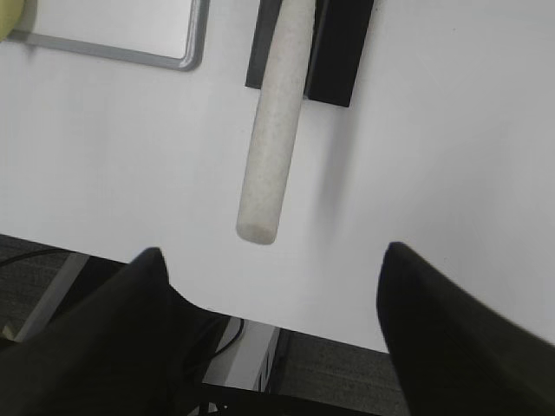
Prompt: depth from camera for the point at (74, 224)
a. 0.036 metres
b. 0.162 metres
c. 0.076 metres
d. 0.346 metres
Response: d.

Prompt: depth from camera for the point at (470, 284)
a. 0.185 metres
b. 0.327 metres
Response: b.

Prompt: depth from camera for the point at (202, 398)
a. 0.420 metres
b. 0.589 metres
Response: a.

Prompt: depth from camera for the point at (170, 222)
a. 0.339 metres
b. 0.071 metres
c. 0.155 metres
d. 0.739 metres
Response: a.

Prompt: depth from camera for the point at (100, 294)
a. 0.045 metres
b. 0.092 metres
c. 0.022 metres
d. 0.191 metres
Response: b.

Prompt: depth from camera for the point at (303, 67)
a. 0.176 metres
b. 0.278 metres
c. 0.438 metres
Response: a.

Prompt: What's the length of the vector from the point at (100, 294) to the point at (303, 67)?
a. 0.253 metres
b. 0.122 metres
Response: b.

Prompt: How far into the scene is the point at (525, 82), counting from the camera?
a. 0.295 metres
b. 0.189 metres
c. 0.460 metres
Response: a.

